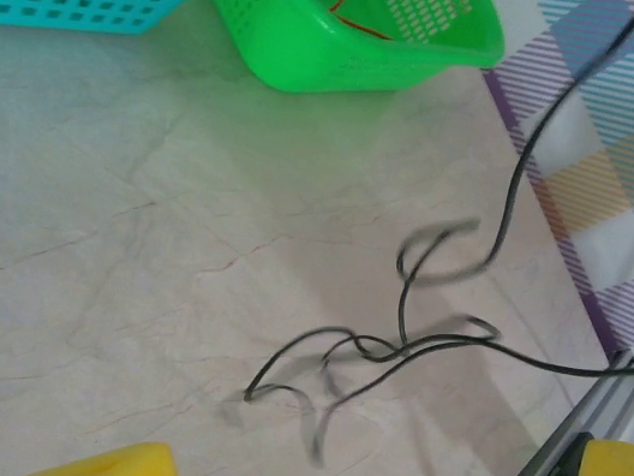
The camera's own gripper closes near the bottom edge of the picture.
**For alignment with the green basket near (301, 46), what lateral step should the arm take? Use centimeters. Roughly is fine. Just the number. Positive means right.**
-4

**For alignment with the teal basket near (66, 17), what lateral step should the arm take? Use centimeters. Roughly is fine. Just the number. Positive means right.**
-16

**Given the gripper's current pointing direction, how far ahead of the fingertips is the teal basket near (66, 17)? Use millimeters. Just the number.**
206

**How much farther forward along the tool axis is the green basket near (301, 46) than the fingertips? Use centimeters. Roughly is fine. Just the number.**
26

